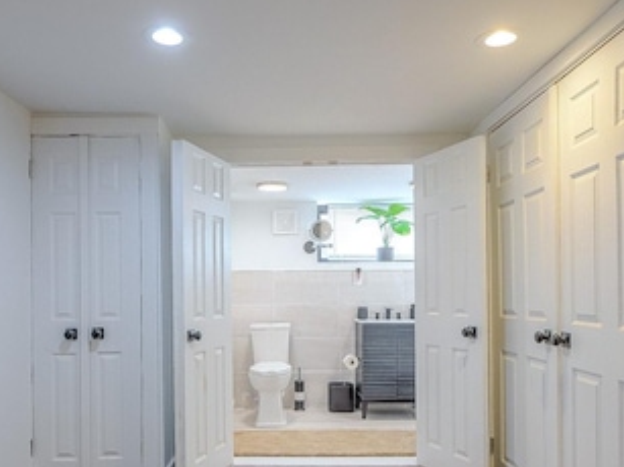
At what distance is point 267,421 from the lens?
4.53 meters

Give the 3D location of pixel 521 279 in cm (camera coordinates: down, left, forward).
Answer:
(25, -105, 281)

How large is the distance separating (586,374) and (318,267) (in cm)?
369

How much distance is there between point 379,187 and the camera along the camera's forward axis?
17.7ft

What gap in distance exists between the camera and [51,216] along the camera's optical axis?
3056 millimetres

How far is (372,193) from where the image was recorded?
18.5 feet

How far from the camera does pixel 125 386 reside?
9.70ft

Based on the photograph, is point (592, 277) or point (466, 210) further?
point (466, 210)

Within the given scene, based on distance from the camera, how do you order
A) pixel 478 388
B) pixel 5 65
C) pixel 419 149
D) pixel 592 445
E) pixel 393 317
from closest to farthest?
pixel 592 445, pixel 5 65, pixel 478 388, pixel 419 149, pixel 393 317

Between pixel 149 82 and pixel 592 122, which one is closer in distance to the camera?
pixel 592 122

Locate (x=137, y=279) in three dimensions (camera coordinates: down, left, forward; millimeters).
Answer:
(279, 1025, 3050)

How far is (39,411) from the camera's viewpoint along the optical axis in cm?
288

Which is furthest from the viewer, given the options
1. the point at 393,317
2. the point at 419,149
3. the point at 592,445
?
the point at 393,317

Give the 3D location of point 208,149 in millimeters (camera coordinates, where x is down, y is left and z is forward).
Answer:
(-528, 696, 3603)

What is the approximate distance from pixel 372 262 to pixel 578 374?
3.55m

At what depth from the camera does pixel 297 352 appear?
5.46 metres

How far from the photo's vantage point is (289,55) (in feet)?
8.01

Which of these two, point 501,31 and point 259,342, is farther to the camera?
point 259,342

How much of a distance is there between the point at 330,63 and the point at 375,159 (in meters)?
1.22

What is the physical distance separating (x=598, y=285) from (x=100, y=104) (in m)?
2.58

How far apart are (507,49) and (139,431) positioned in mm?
2687

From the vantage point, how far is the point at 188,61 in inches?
97.5

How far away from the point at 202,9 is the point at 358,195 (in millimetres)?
3809
